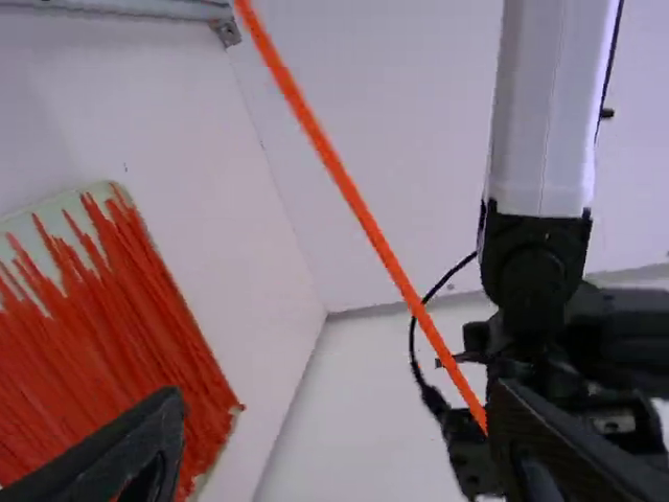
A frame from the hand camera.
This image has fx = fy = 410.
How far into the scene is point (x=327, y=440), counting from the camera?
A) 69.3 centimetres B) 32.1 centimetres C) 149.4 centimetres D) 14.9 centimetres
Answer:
A)
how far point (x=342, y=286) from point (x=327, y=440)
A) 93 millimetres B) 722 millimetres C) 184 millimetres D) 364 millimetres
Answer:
D)
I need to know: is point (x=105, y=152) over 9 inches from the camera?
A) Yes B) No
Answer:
A)
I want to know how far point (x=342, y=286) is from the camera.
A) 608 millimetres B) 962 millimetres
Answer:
B)
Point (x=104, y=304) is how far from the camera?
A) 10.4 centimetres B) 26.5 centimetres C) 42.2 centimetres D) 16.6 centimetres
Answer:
C)
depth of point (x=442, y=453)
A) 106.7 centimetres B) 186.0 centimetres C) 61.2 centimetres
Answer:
C)
